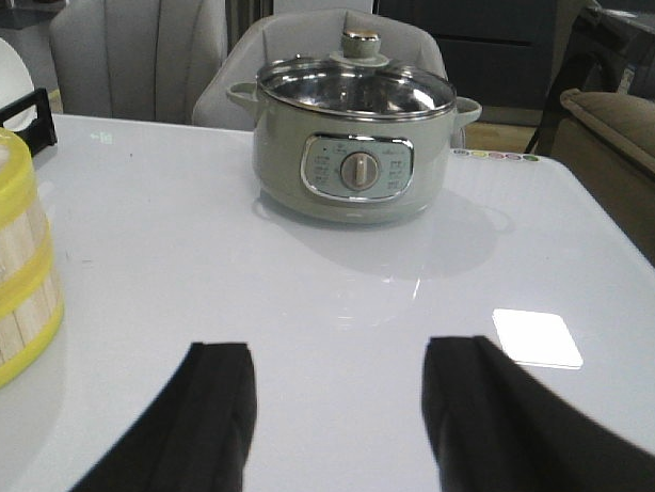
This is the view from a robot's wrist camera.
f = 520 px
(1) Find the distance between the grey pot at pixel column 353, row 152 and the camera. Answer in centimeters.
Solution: 54.5 centimeters
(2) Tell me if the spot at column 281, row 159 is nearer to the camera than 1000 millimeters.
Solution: Yes
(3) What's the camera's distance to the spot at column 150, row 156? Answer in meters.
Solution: 0.752 meters
